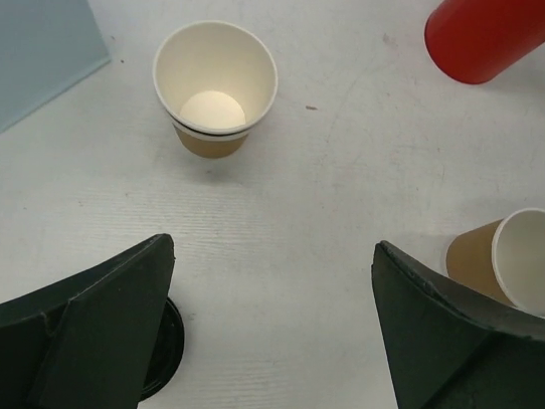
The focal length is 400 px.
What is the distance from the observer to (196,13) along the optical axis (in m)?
0.399

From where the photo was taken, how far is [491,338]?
2.42 inches

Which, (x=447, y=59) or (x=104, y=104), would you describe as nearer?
(x=104, y=104)

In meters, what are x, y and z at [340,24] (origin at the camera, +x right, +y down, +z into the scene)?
(0.075, -0.198, 0.429)

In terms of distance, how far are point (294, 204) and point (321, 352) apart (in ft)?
0.451

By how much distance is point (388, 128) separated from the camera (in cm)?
41.5

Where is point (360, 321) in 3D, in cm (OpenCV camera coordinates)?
(8.3, 10.9, 36.9)

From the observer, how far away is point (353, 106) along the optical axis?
412 millimetres

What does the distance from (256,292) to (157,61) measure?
0.207 m

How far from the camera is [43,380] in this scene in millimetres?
73

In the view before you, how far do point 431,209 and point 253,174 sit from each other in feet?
0.618

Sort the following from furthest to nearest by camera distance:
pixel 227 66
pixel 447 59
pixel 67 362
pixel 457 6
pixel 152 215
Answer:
pixel 447 59 > pixel 457 6 > pixel 152 215 > pixel 227 66 > pixel 67 362

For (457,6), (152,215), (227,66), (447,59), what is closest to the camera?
(227,66)

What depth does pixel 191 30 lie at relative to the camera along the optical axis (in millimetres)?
283

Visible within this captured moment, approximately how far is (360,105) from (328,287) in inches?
7.59

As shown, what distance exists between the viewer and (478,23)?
37.3 centimetres

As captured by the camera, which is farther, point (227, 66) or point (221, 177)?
point (221, 177)

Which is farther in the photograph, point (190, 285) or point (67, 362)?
point (190, 285)

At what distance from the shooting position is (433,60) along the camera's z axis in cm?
44.1

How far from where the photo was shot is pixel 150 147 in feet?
1.195

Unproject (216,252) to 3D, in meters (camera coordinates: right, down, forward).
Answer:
(-0.050, 0.043, 0.357)

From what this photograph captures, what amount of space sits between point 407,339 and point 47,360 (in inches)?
3.29

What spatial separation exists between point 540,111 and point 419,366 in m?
0.487
